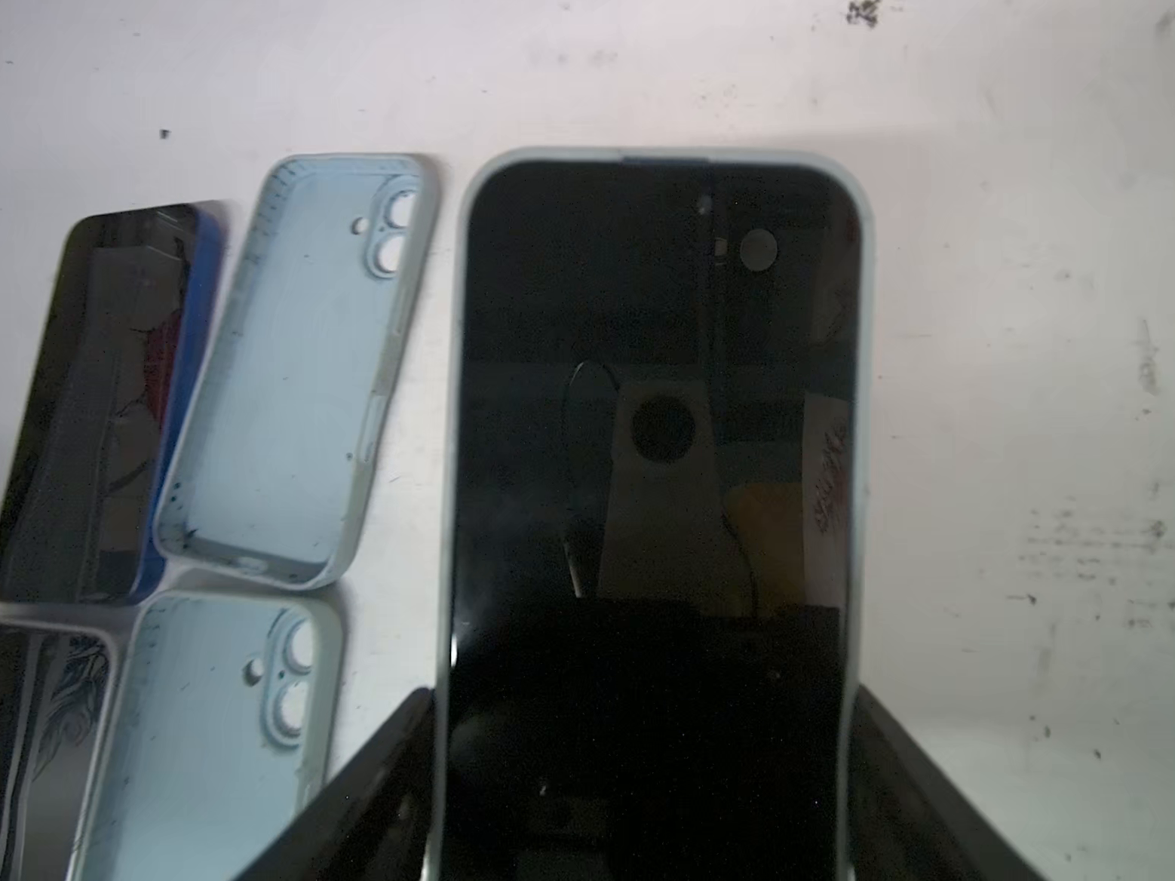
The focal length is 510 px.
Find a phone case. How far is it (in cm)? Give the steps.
Location: (267, 489)
Edge pixels: (243, 577), (358, 156)
Size in the image = √((358 - 243)² + (577 - 156)²) = 436 px
Physical size ≈ 15.4 cm
Depth = focal length · physical size / size in the image = 510 · 15.4 / 436 = 18.0 cm
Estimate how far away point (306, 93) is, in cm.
22.3
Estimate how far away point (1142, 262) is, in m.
0.15
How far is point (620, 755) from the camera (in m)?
0.09
